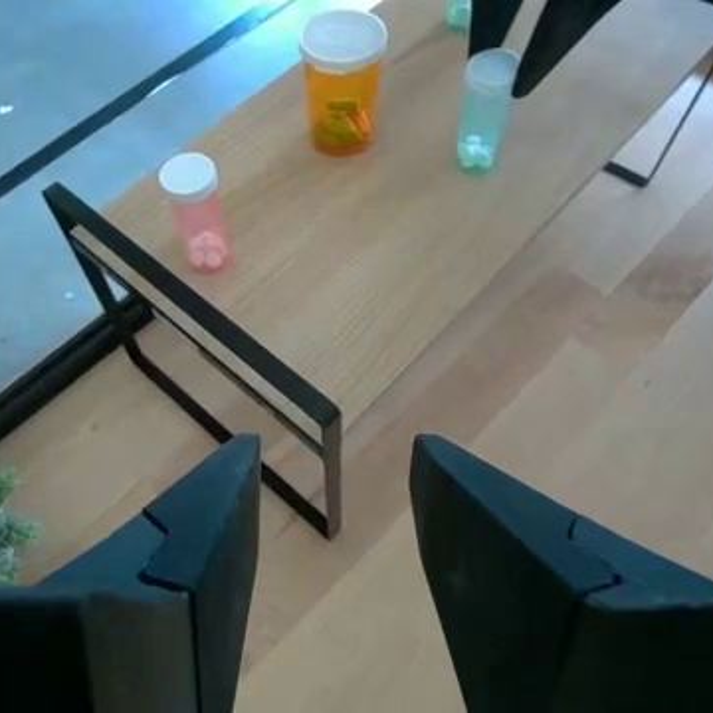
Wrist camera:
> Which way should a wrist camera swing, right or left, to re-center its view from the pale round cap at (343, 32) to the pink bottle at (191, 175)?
Left
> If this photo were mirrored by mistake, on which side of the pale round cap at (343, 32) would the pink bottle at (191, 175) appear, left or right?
Right
